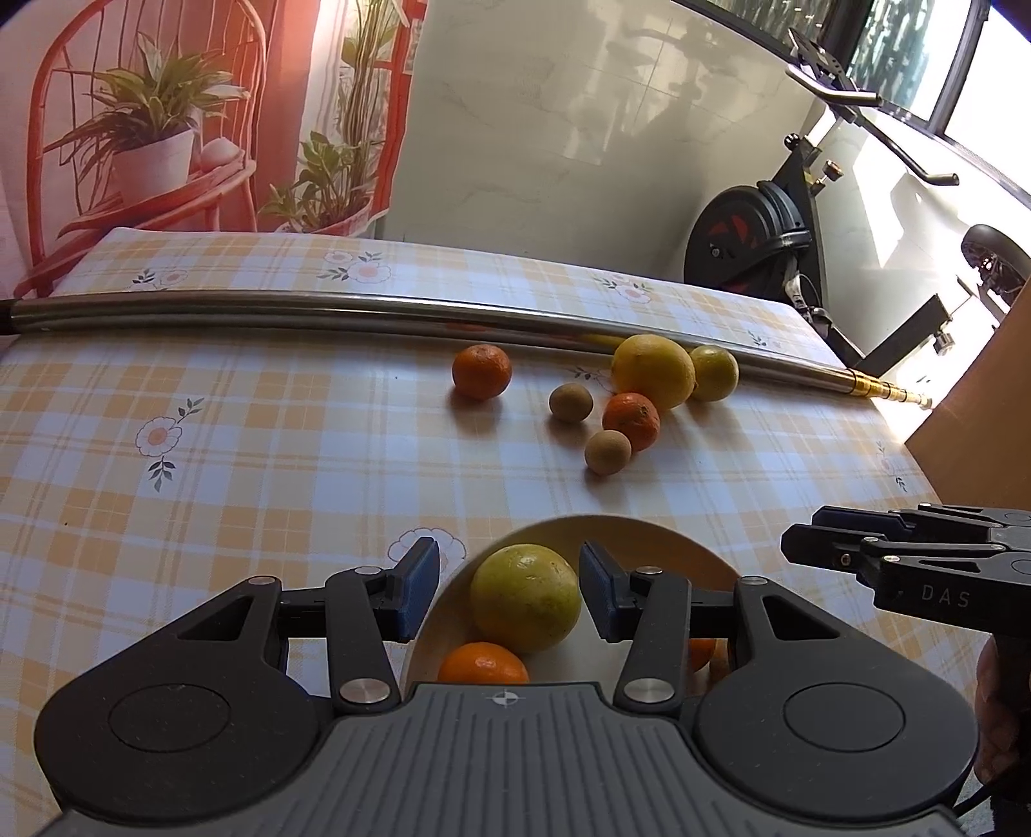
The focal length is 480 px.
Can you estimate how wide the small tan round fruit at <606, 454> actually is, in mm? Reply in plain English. The small tan round fruit at <606, 454> is approximately 29 mm in width.
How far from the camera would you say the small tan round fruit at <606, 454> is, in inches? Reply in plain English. Looking through the camera, the small tan round fruit at <606, 454> is about 11.2 in away.
